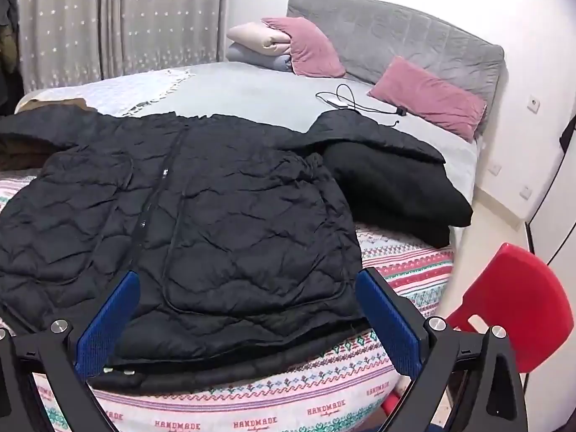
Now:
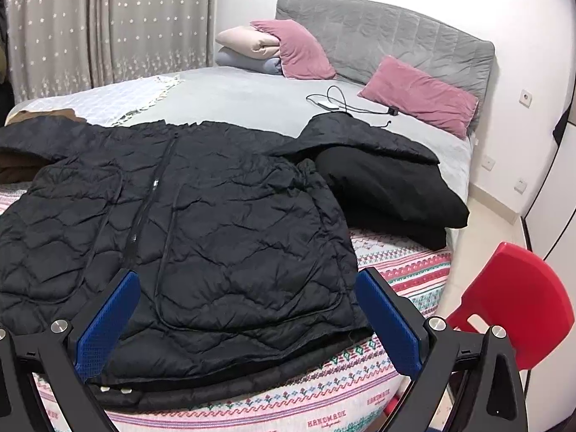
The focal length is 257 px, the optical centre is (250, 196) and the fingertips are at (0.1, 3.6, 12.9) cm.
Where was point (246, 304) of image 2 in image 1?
[251, 290]
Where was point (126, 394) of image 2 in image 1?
[128, 375]
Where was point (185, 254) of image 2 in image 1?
[193, 240]
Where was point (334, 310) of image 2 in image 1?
[338, 299]
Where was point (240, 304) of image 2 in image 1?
[245, 290]
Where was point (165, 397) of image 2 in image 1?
[167, 379]
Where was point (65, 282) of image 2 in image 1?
[72, 264]
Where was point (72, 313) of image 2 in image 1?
[79, 296]
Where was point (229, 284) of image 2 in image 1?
[235, 270]
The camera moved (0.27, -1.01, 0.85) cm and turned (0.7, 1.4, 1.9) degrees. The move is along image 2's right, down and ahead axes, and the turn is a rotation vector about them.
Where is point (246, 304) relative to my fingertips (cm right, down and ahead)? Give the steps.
Match in image 1: (251, 290)
Lens distortion: too large to triangulate
Depth by eye ~ 25.5 cm
Right of the camera ~ -0.4 cm
Down from the camera ~ 11.4 cm
From the fingertips = (right, down, depth) - fingertips = (-0.4, 11.4, 25.5) - (0.1, 3.6, 12.9) = (-0.5, 7.8, 12.6) cm
Would closing now pinch that exact spot? no
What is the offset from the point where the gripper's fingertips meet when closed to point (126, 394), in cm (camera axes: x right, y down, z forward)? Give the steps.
Match in image 1: (128, 375)
Lens distortion: too large to triangulate
Depth by eye ~ 16.7 cm
Right of the camera ~ -11.7 cm
Down from the camera ~ 18.7 cm
From the fingertips = (right, down, depth) - fingertips = (-11.7, 18.7, 16.7) - (0.1, 3.6, 12.9) = (-11.8, 15.1, 3.8) cm
Would closing now pinch that exact spot? no
